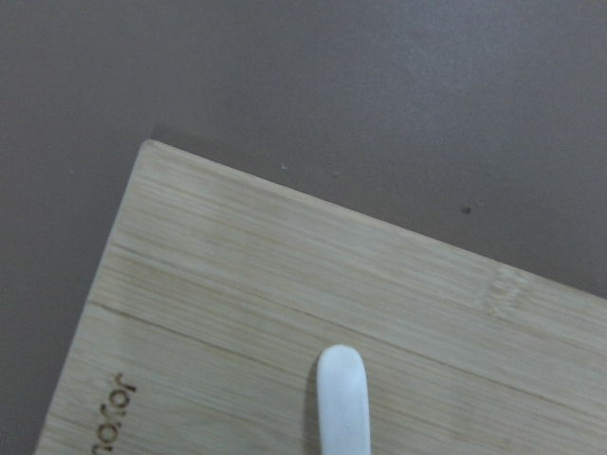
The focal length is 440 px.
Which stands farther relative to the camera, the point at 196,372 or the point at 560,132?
the point at 560,132

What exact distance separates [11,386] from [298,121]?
0.155m

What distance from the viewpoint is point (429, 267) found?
0.524 ft

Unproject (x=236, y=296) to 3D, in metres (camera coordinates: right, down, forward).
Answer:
(-0.024, 0.025, 0.158)

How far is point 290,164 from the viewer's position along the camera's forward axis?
0.178 metres

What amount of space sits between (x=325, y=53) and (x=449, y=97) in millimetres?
53

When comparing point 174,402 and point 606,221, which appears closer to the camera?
point 174,402

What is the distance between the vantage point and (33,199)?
7.02 inches

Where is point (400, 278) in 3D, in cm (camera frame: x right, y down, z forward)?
(3.5, 1.9, 15.9)

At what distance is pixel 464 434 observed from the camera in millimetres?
160

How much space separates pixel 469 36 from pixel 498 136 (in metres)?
0.043

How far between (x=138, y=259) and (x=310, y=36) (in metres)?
0.111

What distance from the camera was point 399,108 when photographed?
0.178 m

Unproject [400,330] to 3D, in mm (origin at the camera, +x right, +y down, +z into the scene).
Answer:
(35, 38, 159)

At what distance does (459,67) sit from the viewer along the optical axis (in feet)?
0.585

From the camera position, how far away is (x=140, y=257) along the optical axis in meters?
0.158

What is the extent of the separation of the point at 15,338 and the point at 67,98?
9.9 centimetres

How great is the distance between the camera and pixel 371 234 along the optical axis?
16.0 cm

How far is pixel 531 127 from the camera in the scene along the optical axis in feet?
0.586

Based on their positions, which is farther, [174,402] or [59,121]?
[59,121]

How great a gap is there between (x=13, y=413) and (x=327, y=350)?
0.420ft
